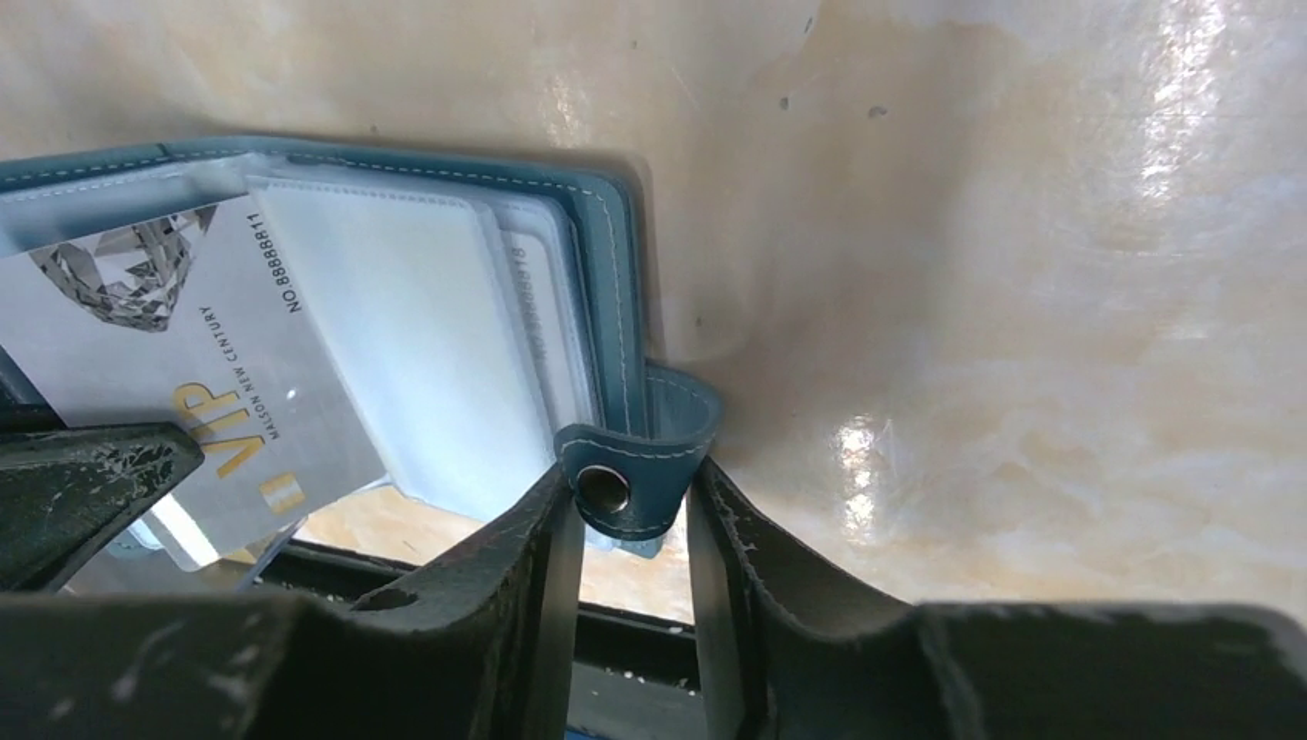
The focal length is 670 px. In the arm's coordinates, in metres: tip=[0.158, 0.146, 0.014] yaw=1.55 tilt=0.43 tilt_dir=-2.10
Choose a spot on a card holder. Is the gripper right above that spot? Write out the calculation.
Card holder: at (655, 407)
Going straight down, the gripper lands at: (636, 466)
Error right in the image ~ 0.004 m
Error up in the image ~ 0.018 m
Image right, in the arm's axes = (cos(yaw), sin(yaw)) = (cos(1.55), sin(1.55)) = (0.021, 1.000)
Image up, in the arm's axes = (-sin(yaw), cos(yaw)) = (-1.000, 0.021)
Move = error right * image right + error up * image up = 0.004 * (0.021, 1.000) + 0.018 * (-1.000, 0.021) = (-0.018, 0.004) m
Target = tip + move = (0.158, 0.146) + (-0.018, 0.004) = (0.140, 0.150) m
Length of the move = sqrt((-0.018)**2 + 0.004**2) = 0.018 m
Lined up (within 0.02 m)? 0.018 < 0.02, so yes
